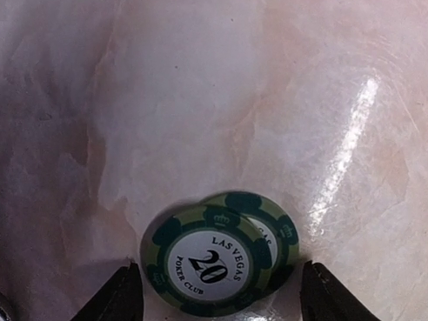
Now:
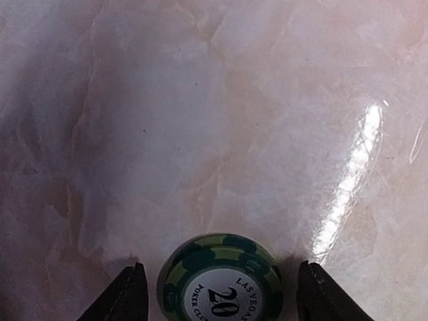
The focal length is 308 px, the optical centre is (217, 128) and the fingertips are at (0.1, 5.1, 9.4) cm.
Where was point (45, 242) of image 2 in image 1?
[60, 195]
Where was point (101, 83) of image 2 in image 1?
[128, 19]
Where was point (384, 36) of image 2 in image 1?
out of view
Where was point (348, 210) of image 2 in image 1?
[382, 154]
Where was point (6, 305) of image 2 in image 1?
[14, 271]
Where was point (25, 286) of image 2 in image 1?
[36, 248]
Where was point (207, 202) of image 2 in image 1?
[243, 142]
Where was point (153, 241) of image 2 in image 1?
[184, 186]
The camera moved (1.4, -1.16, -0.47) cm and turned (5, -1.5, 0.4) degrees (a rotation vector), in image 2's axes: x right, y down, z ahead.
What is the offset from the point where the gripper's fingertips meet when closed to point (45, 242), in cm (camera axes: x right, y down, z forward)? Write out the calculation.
Match in image 1: (60, 195)
Lens distortion: too large to triangulate
Estimated depth ≈ 9.9 cm
Right of the camera ≈ -6.6 cm
Down from the camera ≈ 4.4 cm
Offset = (right, down, depth) - fingertips = (-6.6, 4.4, 9.9) - (0.1, 5.1, 9.4) = (-6.7, -0.7, 0.5) cm
Between the fingers? no
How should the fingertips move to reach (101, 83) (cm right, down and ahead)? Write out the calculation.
Match in image 1: (128, 19)
Lens distortion: large, but it has little effect on this depth
Corrected for the turn = (128, 19) rotated by (-5, 1.5, -0.4) degrees = (138, 50)
Shift in x = 138 - 101 = 37 px
Pixels from centre = 138 - 217 = -79 px
Depth = (focal length × move right - pixels from centre × move ahead) / shift = (308 × 1.4 - (-79) × (-0.47)) / 37 = (431.2 - 37.13) / 37 = 394.07 / 37 = 10.7 cm
Right of the camera ≈ -4.2 cm
Down from the camera ≈ -1.6 cm
Offset = (right, down, depth) - fingertips = (-4.2, -1.6, 10.7) - (0.1, 5.1, 9.4) = (-4.3, -6.7, 1.3) cm
Between the fingers? no
